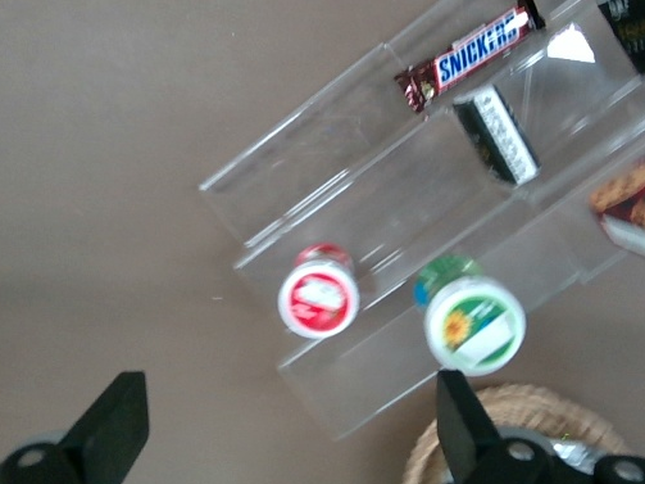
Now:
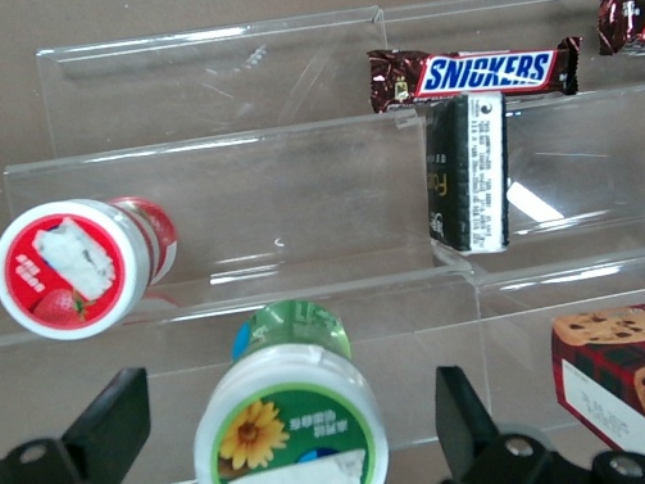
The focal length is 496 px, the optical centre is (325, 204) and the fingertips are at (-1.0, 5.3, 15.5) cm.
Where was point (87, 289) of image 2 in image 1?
[334, 304]
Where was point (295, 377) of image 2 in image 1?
[460, 296]
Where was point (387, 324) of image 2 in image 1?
[492, 242]
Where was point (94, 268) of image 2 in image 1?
[331, 293]
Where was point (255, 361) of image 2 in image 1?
[439, 298]
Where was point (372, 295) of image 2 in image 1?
[476, 233]
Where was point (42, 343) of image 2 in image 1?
[323, 341]
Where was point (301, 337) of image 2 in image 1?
[452, 276]
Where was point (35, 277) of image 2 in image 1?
[307, 312]
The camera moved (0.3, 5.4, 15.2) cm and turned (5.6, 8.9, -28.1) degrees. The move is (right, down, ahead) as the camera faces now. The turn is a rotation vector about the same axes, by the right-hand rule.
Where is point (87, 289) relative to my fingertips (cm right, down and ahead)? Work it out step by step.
Match in image 1: (334, 304)
Lens distortion: small
Without the rotation = (334, 304) rotated by (-5.6, -8.9, 28.1) degrees = (196, 329)
Parallax in x = 196 - 87 = 109 px
Pixels from centre = 196 - 325 = -129 px
Depth = (focal length × move right - pixels from centre × move ahead) / parallax = (496 × 0.3 - (-129) × 15.2) / 109 = (148.8 - (-1960.8)) / 109 = 2109.6 / 109 = 19.4 cm
Right of the camera = (x - centre x) × depth / focal length = (87 - 325) × 19.4 / 496 = -9.3 cm
Down from the camera = (y - centre y) × depth / focal length = (289 - 204) × 19.4 / 496 = 3.3 cm
Offset = (right, down, depth) - fingertips = (-9.3, 3.3, 19.4) - (-1.0, 5.3, 15.5) = (-8.3, -2.0, 3.9) cm
Would closing now pinch that exact spot? no
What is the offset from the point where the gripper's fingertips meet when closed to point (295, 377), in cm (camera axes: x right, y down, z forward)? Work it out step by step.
Match in image 1: (460, 296)
Lens distortion: small, but there's too little parallax to triangulate reliably
Depth ≈ 13.4 cm
Right of the camera = (x - centre x) × depth / focal length = (295 - 325) × 13.4 / 496 = -0.8 cm
Down from the camera = (y - centre y) × depth / focal length = (377 - 204) × 13.4 / 496 = 4.7 cm
Offset = (right, down, depth) - fingertips = (-0.8, 4.7, 13.4) - (-1.0, 5.3, 15.5) = (0.2, -0.6, -2.1) cm
Would closing now pinch that exact spot? yes
